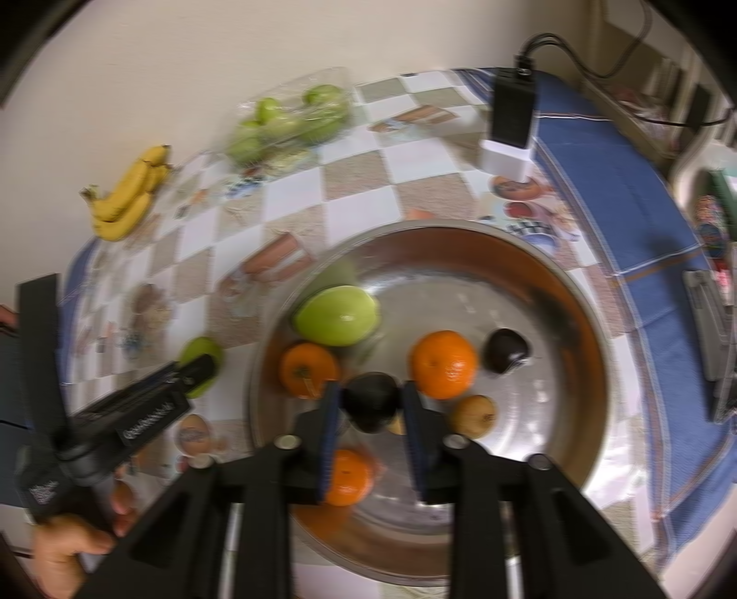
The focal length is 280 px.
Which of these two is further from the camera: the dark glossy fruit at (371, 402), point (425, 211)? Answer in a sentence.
Of the dark glossy fruit at (371, 402) and point (425, 211), the one farther from the camera is point (425, 211).
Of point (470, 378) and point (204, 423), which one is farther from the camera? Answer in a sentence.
Of point (204, 423) and point (470, 378), the one farther from the camera is point (204, 423).
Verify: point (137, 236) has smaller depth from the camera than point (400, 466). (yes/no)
no
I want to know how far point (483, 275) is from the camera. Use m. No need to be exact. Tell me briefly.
In camera coordinates, point (483, 275) has a depth of 0.18 meters.
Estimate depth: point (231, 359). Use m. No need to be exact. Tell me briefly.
Looking through the camera, point (231, 359) is about 0.22 meters away.
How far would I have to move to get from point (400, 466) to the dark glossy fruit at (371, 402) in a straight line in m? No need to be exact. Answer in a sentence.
The 3D distance between point (400, 466) and the dark glossy fruit at (371, 402) comes to 0.08 meters.
